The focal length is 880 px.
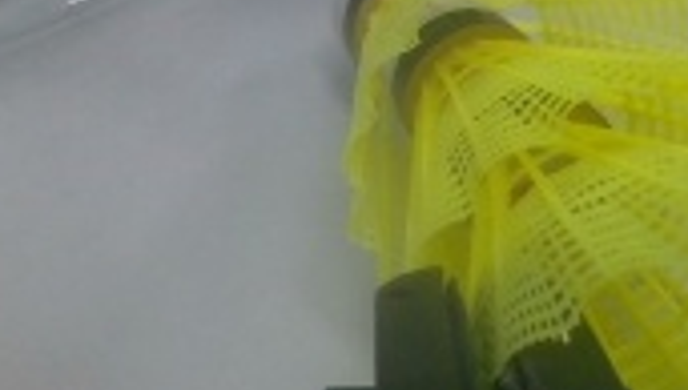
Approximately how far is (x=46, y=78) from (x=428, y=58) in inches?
4.21

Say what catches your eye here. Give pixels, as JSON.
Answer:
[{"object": "yellow mesh shuttlecock", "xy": [685, 186]}]

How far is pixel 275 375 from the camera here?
0.483 ft

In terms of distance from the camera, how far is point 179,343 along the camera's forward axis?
0.506 ft

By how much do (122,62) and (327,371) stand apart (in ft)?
0.331

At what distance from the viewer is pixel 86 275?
0.552 feet

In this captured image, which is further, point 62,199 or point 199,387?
point 62,199

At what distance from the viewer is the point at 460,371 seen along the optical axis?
0.269 ft

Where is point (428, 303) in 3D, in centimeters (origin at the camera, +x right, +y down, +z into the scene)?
(0.9, 1.2, 9.6)

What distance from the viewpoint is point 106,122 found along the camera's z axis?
0.197 meters

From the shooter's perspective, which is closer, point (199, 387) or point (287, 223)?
point (199, 387)

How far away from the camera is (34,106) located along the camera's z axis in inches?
8.04

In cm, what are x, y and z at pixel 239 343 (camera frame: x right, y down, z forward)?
(-1.8, 2.6, 15.3)

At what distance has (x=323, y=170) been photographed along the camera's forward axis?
179mm

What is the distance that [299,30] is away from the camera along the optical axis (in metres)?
0.211

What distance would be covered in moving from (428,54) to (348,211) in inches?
1.49

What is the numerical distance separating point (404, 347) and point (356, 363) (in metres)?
0.062
